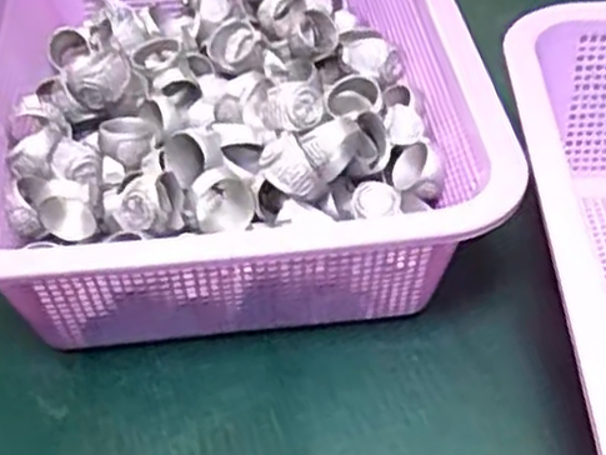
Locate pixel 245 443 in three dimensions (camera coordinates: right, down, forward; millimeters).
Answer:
(-23, 85, 340)

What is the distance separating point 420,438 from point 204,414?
0.285 ft

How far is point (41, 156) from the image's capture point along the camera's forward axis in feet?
1.253

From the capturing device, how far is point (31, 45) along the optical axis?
17.91 inches

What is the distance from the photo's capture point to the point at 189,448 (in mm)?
337

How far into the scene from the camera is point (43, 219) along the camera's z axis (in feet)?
1.177

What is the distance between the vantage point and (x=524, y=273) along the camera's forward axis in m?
0.398

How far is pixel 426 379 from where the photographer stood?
0.363 meters

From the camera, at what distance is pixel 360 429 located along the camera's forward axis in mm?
344

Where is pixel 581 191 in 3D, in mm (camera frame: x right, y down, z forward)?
(138, -16, 443)

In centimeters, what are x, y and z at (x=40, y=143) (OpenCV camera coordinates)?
(-11.1, -3.4, 38.6)

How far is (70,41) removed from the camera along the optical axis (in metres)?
0.503

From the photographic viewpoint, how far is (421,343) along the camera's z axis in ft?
1.234
